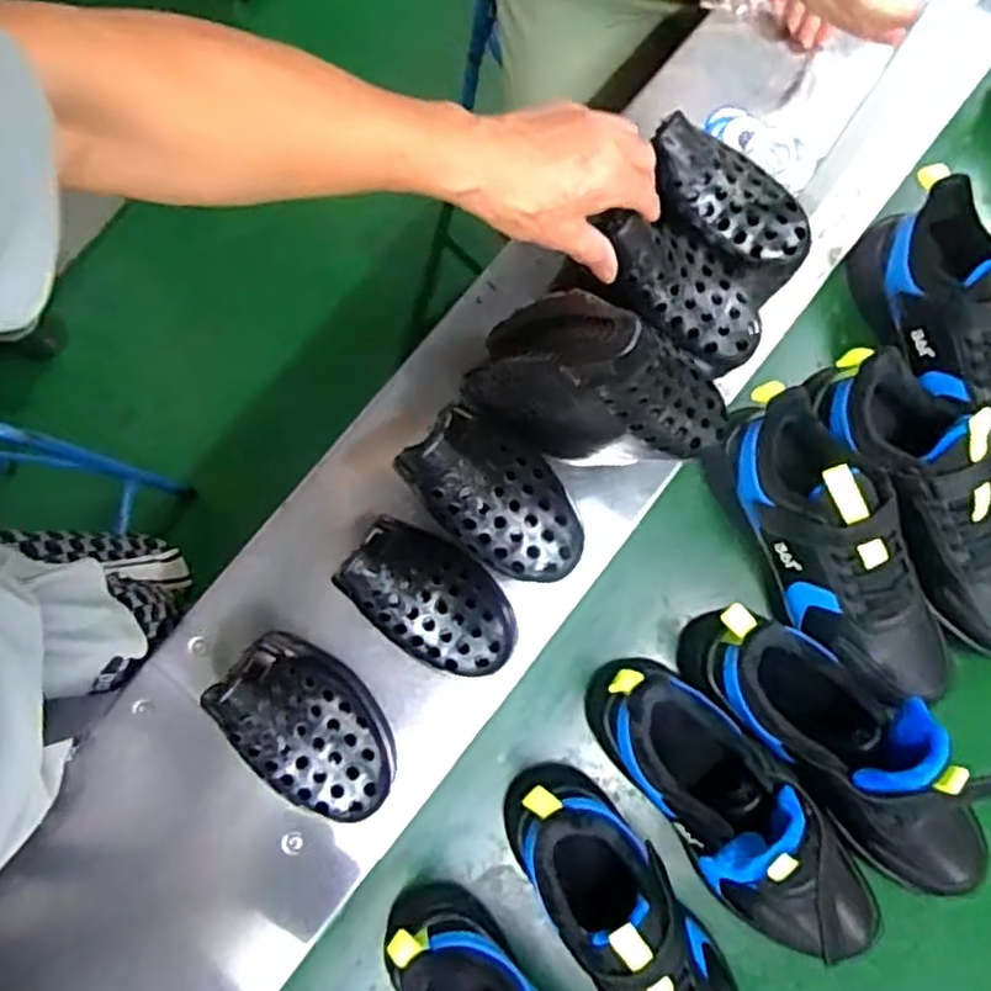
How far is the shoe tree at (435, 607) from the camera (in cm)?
59.7
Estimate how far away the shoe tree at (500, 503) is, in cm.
54.3
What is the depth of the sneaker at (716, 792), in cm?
57.0
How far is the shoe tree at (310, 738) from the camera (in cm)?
54.4
